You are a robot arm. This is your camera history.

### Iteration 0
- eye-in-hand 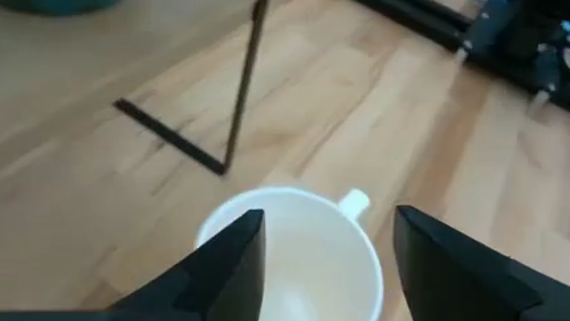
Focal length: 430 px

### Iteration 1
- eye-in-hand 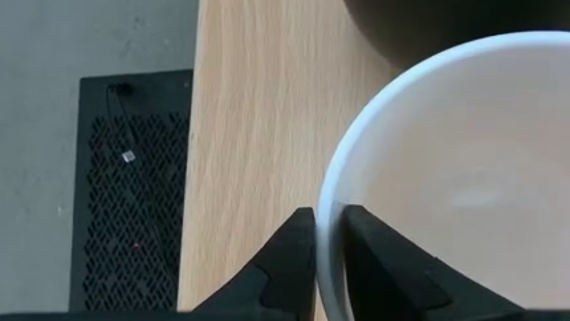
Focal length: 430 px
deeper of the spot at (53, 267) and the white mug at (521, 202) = the spot at (53, 267)
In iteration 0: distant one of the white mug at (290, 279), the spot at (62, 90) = the white mug at (290, 279)
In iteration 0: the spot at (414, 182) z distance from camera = 382 mm
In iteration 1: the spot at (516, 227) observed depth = 137 mm
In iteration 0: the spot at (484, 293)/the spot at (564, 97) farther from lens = the spot at (564, 97)
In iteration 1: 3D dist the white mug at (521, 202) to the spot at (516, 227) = 9 mm
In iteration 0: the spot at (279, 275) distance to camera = 253 mm
